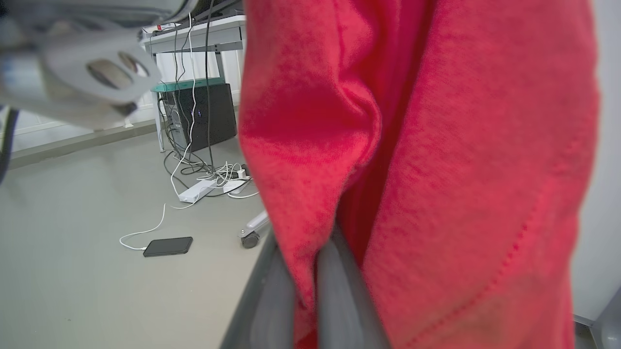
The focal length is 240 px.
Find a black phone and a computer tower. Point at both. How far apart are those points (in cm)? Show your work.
Black phone: pixel (167, 245), depth ~ 91.0 cm
Computer tower: pixel (203, 116), depth ~ 184.1 cm
Offset in the image plane ~ 77.2 cm
Depth offset = 184.1 - 91.0 = 93.1 cm
Total distance = sqrt(offset in the image plane**2 + depth offset**2) = sqrt(77.2**2 + 93.1**2) = 120.9 cm
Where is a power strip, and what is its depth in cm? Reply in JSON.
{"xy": [199, 191], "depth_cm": 124.1}
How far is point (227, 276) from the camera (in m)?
0.772
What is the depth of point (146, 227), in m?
1.025
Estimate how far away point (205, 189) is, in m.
1.267
